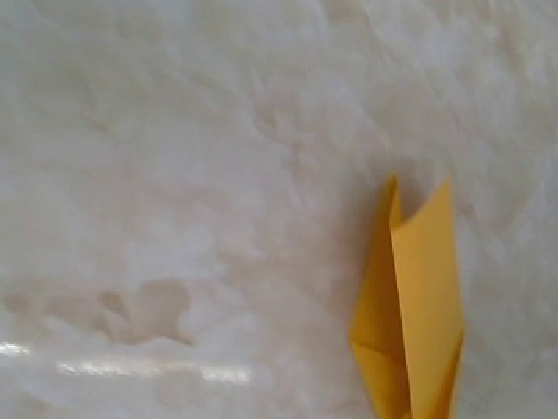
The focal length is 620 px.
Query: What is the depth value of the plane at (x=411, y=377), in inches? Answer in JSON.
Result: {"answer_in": 11.3}
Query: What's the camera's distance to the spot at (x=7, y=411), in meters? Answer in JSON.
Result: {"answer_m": 0.206}
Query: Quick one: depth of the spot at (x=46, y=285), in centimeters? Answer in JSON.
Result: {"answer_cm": 22.1}
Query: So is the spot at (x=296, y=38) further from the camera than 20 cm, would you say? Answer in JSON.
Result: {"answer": true}
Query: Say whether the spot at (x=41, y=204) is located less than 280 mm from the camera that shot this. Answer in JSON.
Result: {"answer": true}
